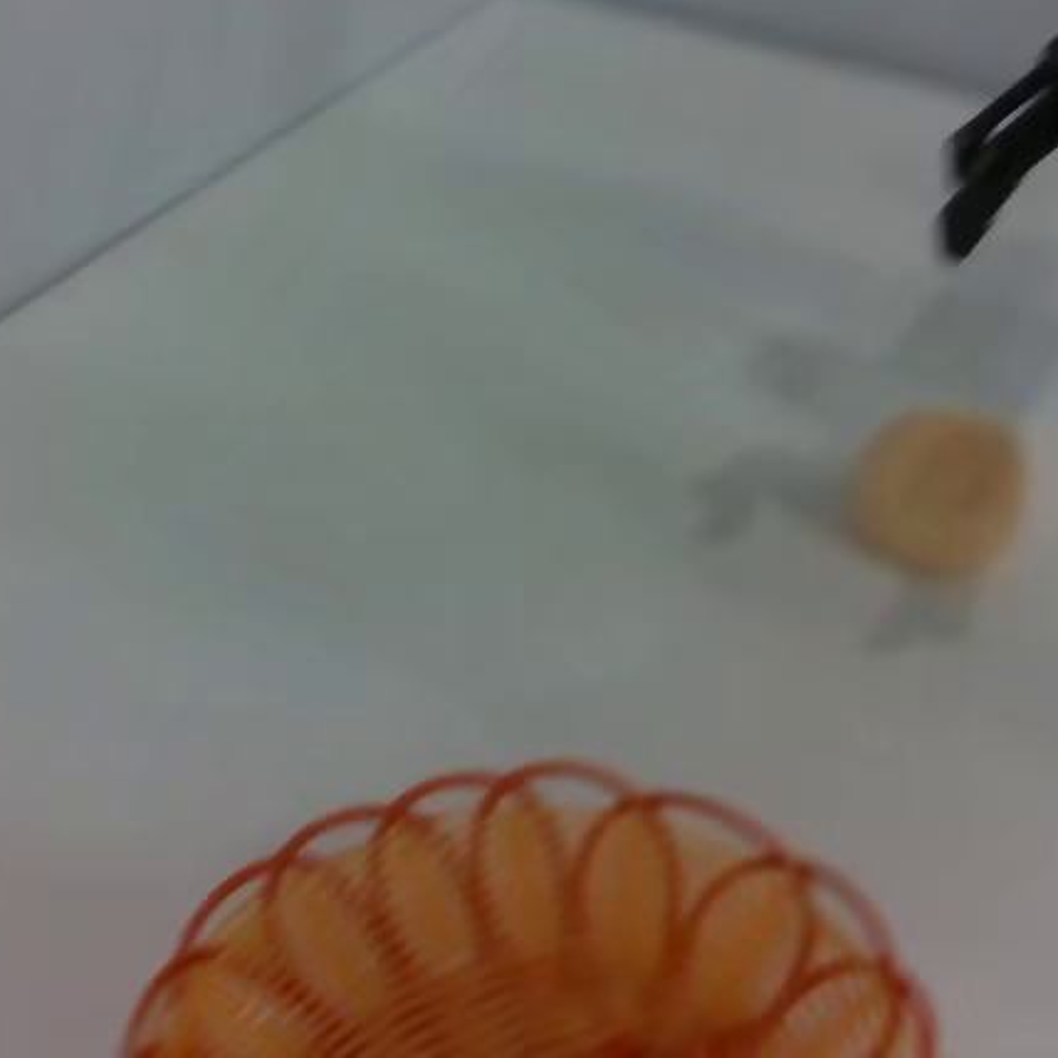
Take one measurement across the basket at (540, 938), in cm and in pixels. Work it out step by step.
Physical span ≈ 18.9 cm
Edges: (198, 909), (871, 909)
Span in pixels = 871 - 198 = 673 px
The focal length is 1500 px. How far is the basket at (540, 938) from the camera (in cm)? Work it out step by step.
Depth = focal length · physical span / span in pixels = 1500 · 18.9 / 673 = 42.1 cm
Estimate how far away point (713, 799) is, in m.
0.453
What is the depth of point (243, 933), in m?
0.357
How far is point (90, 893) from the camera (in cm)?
40.8
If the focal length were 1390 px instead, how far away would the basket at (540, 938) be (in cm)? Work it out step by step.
Depth = focal length · physical span / span in pixels = 1390 · 18.9 / 673 = 39.0 cm
